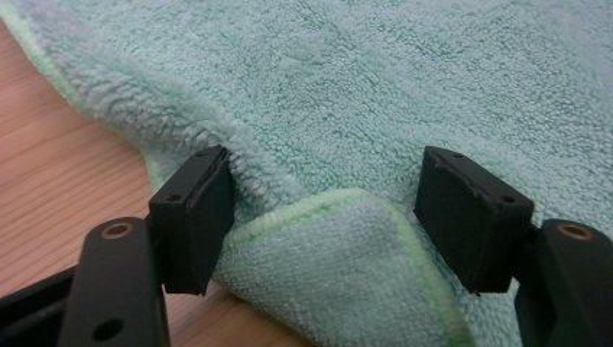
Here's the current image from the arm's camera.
Taking depth into account, the point at (x=148, y=114) and the point at (x=506, y=70) are 14 centimeters apart.
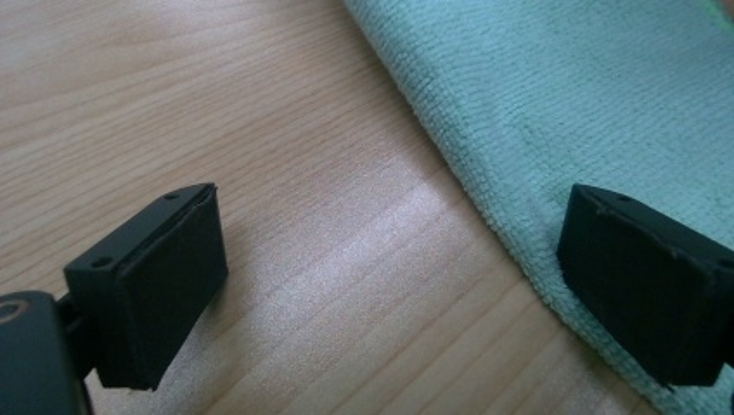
Taking depth into account, the point at (x=705, y=241) and the point at (x=144, y=265) are 9 centimeters apart.
